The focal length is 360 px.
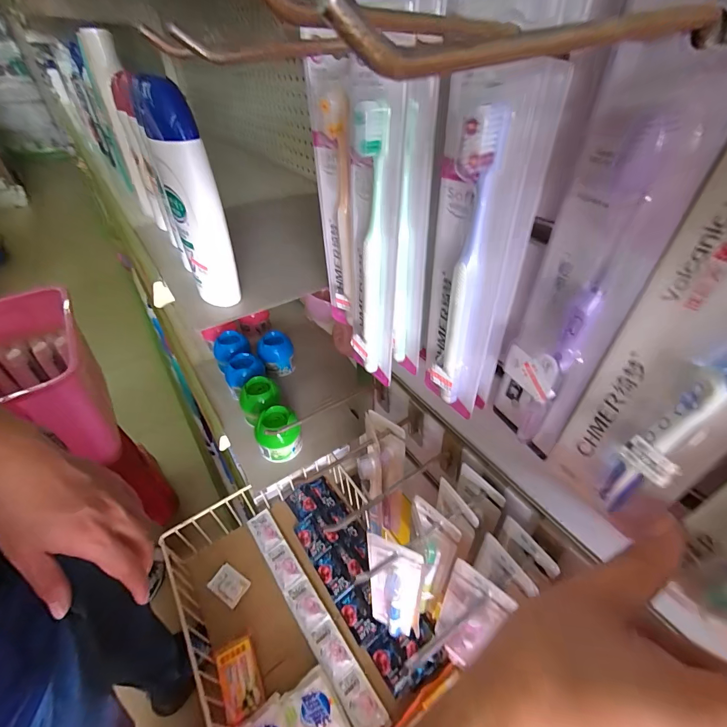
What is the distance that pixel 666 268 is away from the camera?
149 millimetres

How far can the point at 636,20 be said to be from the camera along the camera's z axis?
0.317 ft

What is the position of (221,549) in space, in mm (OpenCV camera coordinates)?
(-274, 359, 701)

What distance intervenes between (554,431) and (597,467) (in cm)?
3.0

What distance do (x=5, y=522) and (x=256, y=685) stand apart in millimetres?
461

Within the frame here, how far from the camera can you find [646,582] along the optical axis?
0.519 ft

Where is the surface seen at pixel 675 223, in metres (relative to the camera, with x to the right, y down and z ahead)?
(0.122, -0.055, 0.143)

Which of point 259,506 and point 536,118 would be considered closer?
point 536,118

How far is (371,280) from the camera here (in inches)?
10.07

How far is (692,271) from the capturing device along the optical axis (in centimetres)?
14.2

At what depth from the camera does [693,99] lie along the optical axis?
12.3 cm

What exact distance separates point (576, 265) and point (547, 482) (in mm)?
160

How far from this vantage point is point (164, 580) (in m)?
1.12

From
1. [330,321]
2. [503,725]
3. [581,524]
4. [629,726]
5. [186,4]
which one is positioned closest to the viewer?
[629,726]

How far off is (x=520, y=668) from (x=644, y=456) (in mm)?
107

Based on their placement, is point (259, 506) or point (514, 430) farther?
point (259, 506)

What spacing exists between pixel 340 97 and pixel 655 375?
0.24 meters

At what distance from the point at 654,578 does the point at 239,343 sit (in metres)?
0.63

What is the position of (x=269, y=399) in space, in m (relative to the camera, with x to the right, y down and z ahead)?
(-0.146, 0.055, 0.566)

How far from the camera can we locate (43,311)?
3.526 ft

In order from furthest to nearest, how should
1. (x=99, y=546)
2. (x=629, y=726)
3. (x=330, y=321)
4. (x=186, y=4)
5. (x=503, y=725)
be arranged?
(x=186, y=4)
(x=330, y=321)
(x=99, y=546)
(x=503, y=725)
(x=629, y=726)

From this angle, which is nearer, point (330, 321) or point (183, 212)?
point (183, 212)

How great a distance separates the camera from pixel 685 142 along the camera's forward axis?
0.425 ft
